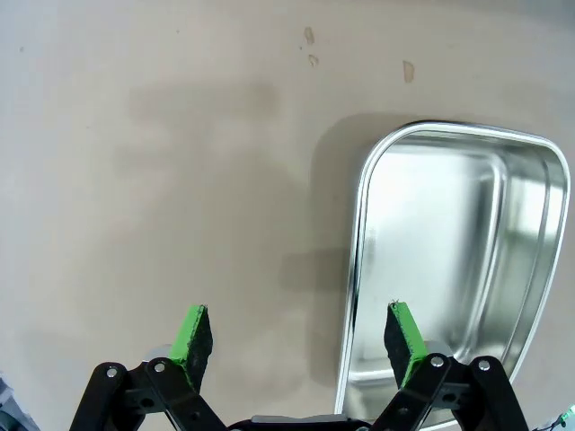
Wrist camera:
Looking through the camera, the bare table at pixel [161, 179] is about 0.170m away.
The camera is separated from pixel [234, 15] by 0.148m.
The depth at pixel [183, 301] is 0.191m.
Pixel [59, 182] appears at a camera distance of 0.166m.
Seen from the camera, pixel [98, 92] lies at a depth of 0.154m.
In this image, the depth of pixel [129, 83] is roughly 0.154m.
From the bare table at pixel [161, 179] to pixel [484, 409] it is 0.179m.
The image puts pixel [484, 409] at a depth of 0.071m.
